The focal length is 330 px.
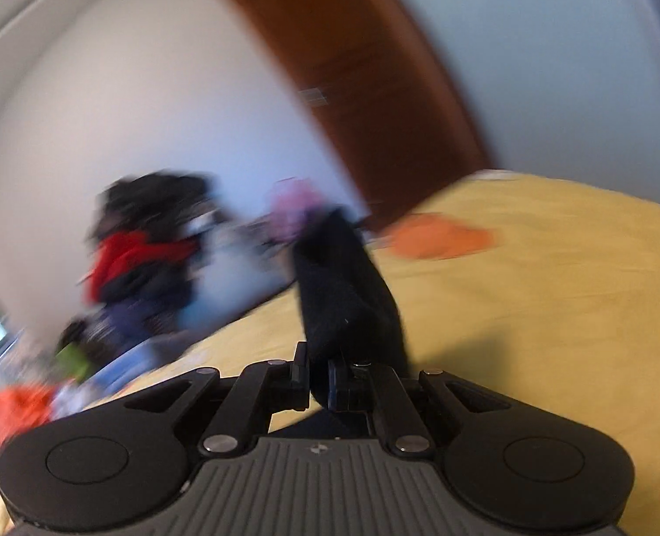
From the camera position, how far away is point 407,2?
0.82 meters

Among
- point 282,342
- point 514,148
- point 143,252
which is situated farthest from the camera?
point 143,252

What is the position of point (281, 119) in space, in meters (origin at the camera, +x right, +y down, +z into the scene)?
(-0.311, -0.964, 1.948)

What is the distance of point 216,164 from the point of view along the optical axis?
199.1 cm

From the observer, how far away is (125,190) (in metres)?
1.59

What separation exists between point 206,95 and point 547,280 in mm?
2193

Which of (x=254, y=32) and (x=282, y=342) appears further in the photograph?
(x=254, y=32)

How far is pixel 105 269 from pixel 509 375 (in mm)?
1746

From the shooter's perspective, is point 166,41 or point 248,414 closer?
point 248,414

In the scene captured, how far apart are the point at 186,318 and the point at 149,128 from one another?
133.8cm

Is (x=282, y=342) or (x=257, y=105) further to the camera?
(x=257, y=105)

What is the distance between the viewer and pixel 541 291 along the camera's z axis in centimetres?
21.6

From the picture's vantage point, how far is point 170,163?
1.94 meters

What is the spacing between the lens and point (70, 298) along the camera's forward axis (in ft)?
6.94

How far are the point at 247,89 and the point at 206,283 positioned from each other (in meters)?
1.27

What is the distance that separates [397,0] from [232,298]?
60.52 inches

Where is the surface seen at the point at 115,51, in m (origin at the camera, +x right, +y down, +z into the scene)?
(-1.516, -1.572, 1.559)

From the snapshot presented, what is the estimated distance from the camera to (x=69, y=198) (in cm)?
186.4

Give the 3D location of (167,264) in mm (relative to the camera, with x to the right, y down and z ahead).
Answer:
(-816, -18, 1496)

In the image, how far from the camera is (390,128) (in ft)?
6.69

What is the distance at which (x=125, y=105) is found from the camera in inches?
68.07

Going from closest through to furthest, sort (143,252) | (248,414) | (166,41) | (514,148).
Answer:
1. (248,414)
2. (514,148)
3. (143,252)
4. (166,41)

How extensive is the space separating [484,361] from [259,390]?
0.18m
